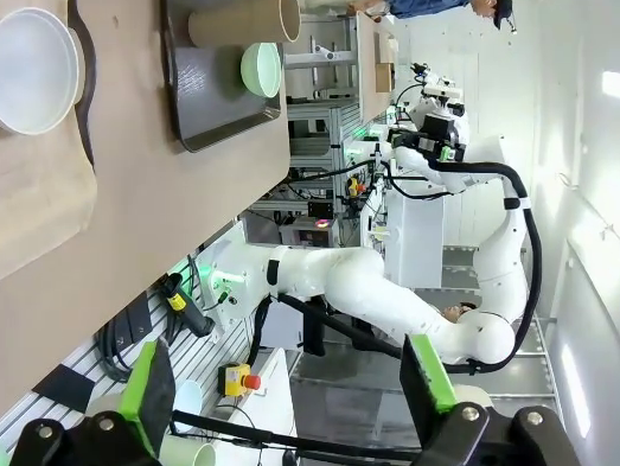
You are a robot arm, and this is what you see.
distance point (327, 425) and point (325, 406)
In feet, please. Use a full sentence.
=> The real-world distance between point (327, 425) and point (325, 406) is approximately 0.6 ft.
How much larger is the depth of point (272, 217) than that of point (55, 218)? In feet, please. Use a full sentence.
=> The depth offset of point (272, 217) relative to point (55, 218) is 9.6 ft.
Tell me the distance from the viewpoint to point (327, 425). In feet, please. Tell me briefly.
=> The camera is separated from point (327, 425) by 12.9 ft.
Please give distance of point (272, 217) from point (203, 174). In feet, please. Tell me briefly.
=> As the crow flies, point (272, 217) to point (203, 174) is 8.6 ft.
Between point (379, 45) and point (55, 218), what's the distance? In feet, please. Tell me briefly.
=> The distance from point (379, 45) to point (55, 218) is 8.6 ft.
